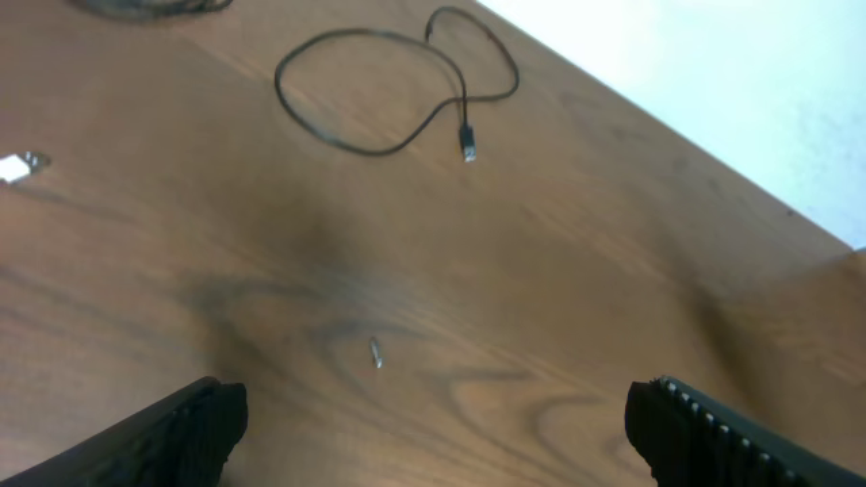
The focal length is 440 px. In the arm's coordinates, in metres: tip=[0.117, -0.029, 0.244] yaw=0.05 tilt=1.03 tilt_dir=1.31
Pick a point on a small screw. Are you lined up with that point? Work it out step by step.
Small screw: pixel (374, 344)
Spot straight below the gripper: (261, 452)
Error right in the image: about 0.073 m
Error up in the image: about 0.084 m
Image right, in the arm's axes = (cos(yaw), sin(yaw)) = (cos(0.05), sin(0.05)) = (0.999, 0.050)
Image up, in the arm's axes = (-sin(yaw), cos(yaw)) = (-0.050, 0.999)
Move = error right * image right + error up * image up = 0.073 * (0.999, 0.050) + 0.084 * (-0.050, 0.999) = (0.069, 0.088) m
Goal = tip + move = (0.117, -0.029) + (0.069, 0.088) = (0.186, 0.059) m
Length of the move = sqrt(0.069^2 + 0.088^2) = 0.112 m
Lined up (within 0.02 m)? 0.112 >= 0.02, so no
